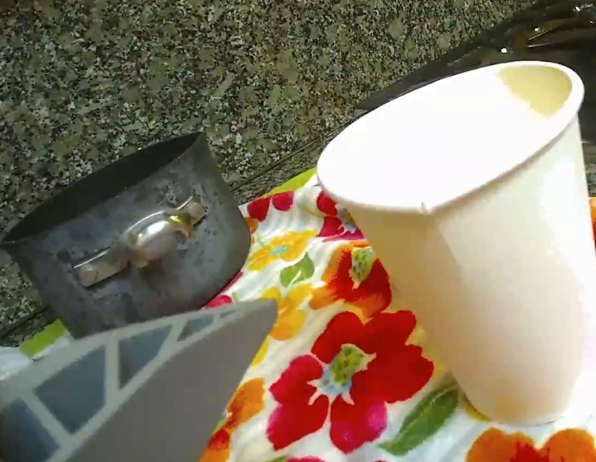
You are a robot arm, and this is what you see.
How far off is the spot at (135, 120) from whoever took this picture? 545 millimeters
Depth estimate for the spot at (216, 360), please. 107 millimeters
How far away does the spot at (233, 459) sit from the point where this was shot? 234 millimeters
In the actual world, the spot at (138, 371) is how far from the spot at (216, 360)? 17 millimeters
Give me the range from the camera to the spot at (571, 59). 446 millimeters
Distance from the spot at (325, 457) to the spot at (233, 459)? 45 millimeters
